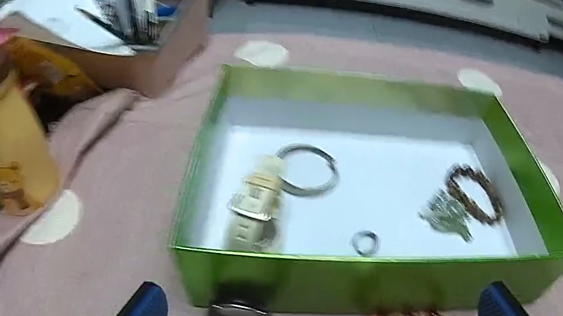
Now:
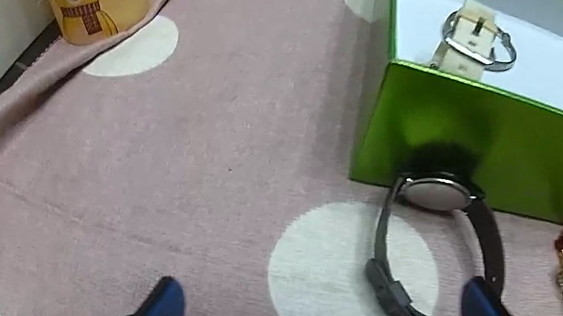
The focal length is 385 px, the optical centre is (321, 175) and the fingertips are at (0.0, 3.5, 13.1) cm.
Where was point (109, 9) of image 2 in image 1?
[30, 192]
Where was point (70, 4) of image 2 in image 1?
[4, 191]
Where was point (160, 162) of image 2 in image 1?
[75, 304]
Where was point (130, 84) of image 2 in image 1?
[52, 249]
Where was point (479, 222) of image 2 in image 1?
out of view
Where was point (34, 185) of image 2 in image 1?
out of view
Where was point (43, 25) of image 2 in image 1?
out of view
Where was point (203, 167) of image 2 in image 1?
[101, 306]
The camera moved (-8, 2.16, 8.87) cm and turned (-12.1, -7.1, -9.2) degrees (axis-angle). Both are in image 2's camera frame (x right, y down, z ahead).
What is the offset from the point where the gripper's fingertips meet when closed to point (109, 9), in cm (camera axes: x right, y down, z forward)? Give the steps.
In image 1: (30, 192)
Lens distortion: too large to triangulate
Depth by eye ~ 19.5 cm
Right of the camera ~ -13.1 cm
Down from the camera ~ -10.2 cm
Offset = (right, down, depth) - fingertips = (-13.1, -10.2, 19.5) - (0.0, 3.5, 13.1) = (-13.1, -13.7, 6.4) cm
Would the fingertips close on that exact spot? no
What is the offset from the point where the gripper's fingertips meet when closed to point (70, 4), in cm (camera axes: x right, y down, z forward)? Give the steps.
In image 1: (4, 191)
Lens distortion: too large to triangulate
Depth by eye ~ 17.9 cm
Right of the camera ~ -15.1 cm
Down from the camera ~ -10.3 cm
Offset = (right, down, depth) - fingertips = (-15.1, -10.3, 17.9) - (0.0, 3.5, 13.1) = (-15.1, -13.8, 4.8) cm
Would the fingertips close on that exact spot? no
